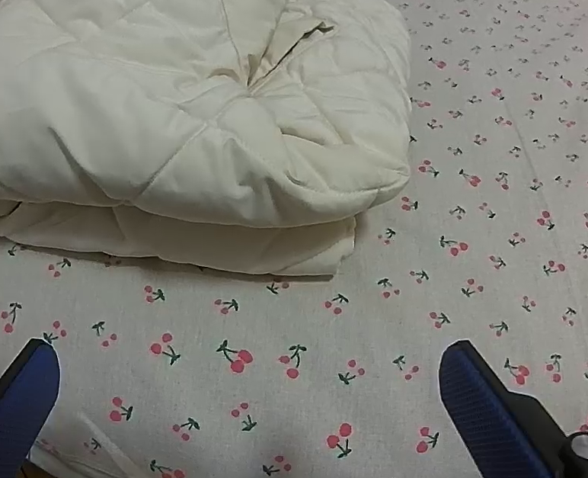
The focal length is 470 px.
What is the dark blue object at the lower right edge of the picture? A gripper finger
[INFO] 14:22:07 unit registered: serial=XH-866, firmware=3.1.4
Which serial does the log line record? XH-866
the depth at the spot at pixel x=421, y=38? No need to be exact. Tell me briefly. 46 centimetres.
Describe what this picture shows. A folded, quilted cream item lies on pale fabric printed with small red cherries and green leaves, with two dark blue gripper fingers at the lower left and right.
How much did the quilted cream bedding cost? The photo can't show what it cost.
